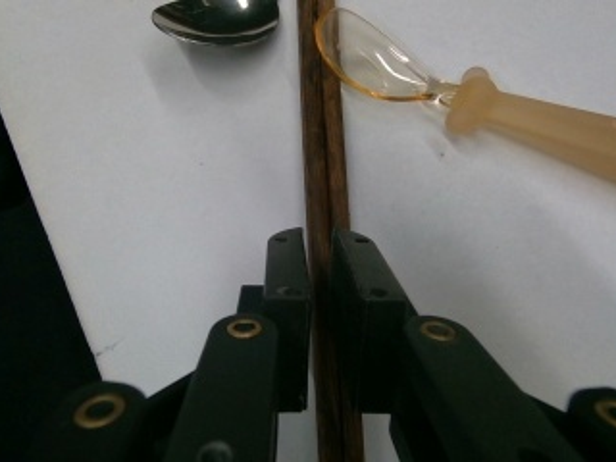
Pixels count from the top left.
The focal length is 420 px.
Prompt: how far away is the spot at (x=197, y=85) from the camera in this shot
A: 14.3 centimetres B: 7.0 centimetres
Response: A

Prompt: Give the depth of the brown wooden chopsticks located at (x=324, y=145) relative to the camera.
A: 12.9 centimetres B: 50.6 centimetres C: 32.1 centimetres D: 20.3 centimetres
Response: A

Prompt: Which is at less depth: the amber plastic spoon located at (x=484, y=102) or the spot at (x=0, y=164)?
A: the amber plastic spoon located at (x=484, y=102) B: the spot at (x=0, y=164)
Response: A

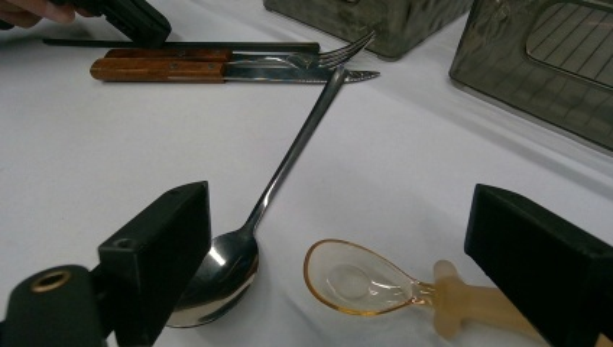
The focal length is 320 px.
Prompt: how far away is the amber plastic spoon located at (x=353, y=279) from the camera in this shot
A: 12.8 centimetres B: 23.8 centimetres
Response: A

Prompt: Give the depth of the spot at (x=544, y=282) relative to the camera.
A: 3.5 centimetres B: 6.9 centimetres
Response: B

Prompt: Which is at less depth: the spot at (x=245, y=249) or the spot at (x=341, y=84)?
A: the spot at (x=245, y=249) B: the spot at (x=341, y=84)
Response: A

